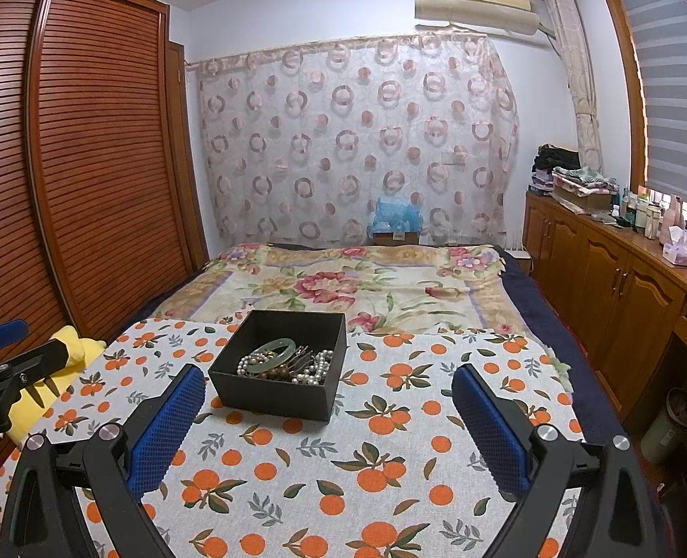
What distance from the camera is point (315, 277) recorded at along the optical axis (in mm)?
1302

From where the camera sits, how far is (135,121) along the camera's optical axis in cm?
90.5

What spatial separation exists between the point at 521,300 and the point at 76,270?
1.562 meters

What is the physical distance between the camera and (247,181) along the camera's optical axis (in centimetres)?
214.0

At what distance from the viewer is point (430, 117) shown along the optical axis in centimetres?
179.8

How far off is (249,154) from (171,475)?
220.5cm

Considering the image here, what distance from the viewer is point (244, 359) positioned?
35.7 centimetres

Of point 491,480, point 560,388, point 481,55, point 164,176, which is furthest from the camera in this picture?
point 481,55

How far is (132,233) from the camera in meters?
0.981

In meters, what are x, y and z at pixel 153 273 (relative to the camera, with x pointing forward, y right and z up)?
(1.113, -0.804, 0.027)

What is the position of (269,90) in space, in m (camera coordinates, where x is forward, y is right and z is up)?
(1.833, -0.511, 1.353)

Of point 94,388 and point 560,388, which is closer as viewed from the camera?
point 560,388

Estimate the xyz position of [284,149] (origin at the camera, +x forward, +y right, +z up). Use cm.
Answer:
(201.2, -41.4, 92.9)

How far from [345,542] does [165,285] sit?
131.3 cm

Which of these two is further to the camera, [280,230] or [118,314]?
[280,230]

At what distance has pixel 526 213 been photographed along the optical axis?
6.352ft

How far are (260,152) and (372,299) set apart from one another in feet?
5.065

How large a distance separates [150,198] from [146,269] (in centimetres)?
30.7

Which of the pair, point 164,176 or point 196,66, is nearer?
point 164,176

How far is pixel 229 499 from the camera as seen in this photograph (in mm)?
206

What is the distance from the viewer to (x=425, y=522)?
18.3 centimetres

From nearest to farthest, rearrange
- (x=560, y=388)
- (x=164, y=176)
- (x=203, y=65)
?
(x=560, y=388) → (x=164, y=176) → (x=203, y=65)

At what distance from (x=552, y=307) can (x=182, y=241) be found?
2.131 m
